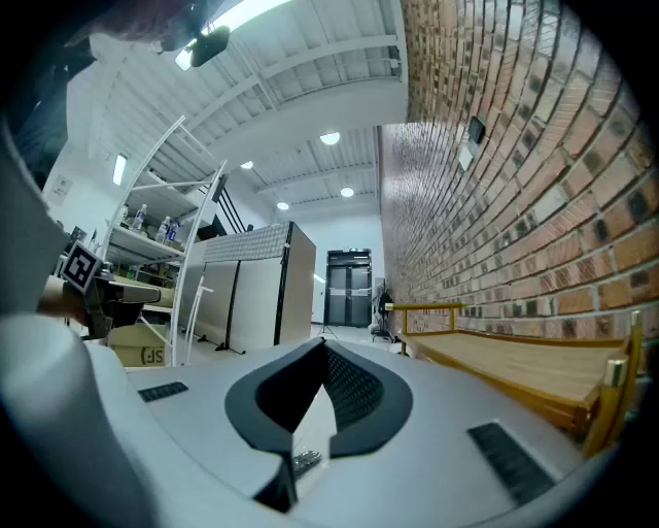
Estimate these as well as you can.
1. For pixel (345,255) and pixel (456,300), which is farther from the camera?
pixel (345,255)
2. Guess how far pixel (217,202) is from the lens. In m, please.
3.82
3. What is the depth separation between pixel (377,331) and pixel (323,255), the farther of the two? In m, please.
2.69
